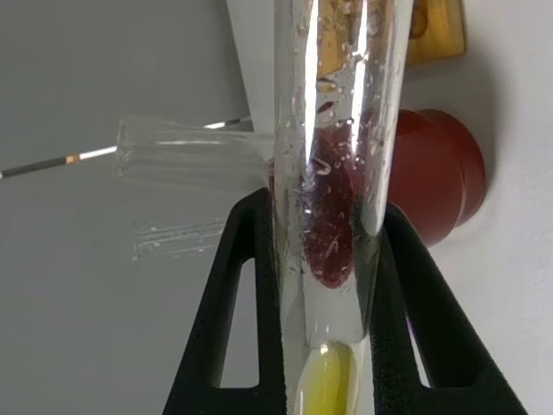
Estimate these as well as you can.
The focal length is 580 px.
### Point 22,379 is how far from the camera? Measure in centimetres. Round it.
39 centimetres.

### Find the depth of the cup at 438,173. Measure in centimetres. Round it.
29 centimetres.

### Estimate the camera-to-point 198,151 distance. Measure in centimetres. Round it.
46 centimetres.

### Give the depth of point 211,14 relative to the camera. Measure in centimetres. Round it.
47 centimetres.

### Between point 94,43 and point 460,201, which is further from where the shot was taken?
Point 94,43.

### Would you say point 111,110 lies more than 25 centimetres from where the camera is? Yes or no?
Yes.

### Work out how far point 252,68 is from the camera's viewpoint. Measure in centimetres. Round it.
46 centimetres.

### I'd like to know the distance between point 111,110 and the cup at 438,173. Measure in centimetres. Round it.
25 centimetres.

